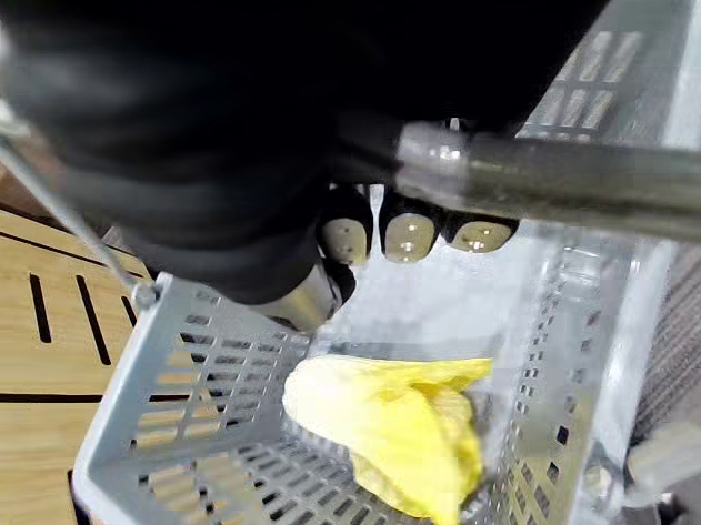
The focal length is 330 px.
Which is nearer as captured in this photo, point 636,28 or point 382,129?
point 382,129

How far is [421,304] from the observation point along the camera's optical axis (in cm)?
34.5

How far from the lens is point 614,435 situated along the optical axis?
0.11 meters

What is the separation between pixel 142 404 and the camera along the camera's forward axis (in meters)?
0.22

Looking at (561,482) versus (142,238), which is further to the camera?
(561,482)

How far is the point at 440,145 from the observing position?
0.208ft

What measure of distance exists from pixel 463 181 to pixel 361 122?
2.2cm

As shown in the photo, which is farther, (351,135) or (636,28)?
(636,28)

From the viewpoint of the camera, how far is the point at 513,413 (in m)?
0.24

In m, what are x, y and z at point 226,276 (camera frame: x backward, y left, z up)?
(-0.068, 0.025, -0.003)

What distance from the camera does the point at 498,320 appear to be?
30.6 cm

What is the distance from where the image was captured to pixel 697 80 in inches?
4.81

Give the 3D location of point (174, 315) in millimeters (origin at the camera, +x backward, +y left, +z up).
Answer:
(-234, 125, -38)

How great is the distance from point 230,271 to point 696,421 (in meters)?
0.29

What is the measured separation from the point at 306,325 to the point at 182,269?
0.177ft

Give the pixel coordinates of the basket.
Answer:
(196, 373)

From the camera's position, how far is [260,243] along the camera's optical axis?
64 millimetres

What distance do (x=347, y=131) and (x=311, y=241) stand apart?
2.6 centimetres
